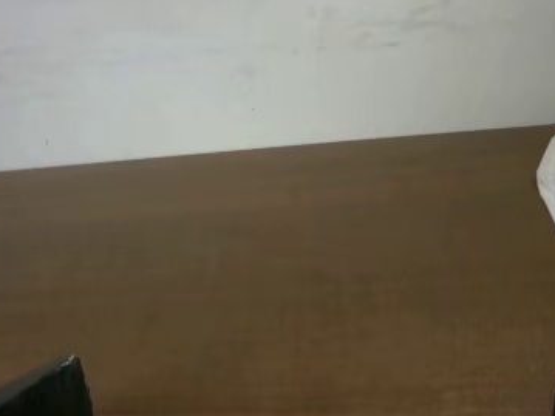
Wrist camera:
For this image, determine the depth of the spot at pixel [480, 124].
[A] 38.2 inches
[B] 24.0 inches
[B] 24.0 inches

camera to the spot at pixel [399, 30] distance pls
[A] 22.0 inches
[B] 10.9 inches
[A] 22.0 inches

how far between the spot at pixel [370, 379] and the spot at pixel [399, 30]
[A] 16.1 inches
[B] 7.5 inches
[A] 16.1 inches

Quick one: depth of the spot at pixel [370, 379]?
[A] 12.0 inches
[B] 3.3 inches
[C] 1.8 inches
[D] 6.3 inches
[A] 12.0 inches

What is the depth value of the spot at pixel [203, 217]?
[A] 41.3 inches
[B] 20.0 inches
[B] 20.0 inches

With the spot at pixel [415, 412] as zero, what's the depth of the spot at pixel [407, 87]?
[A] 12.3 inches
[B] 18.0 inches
[A] 12.3 inches

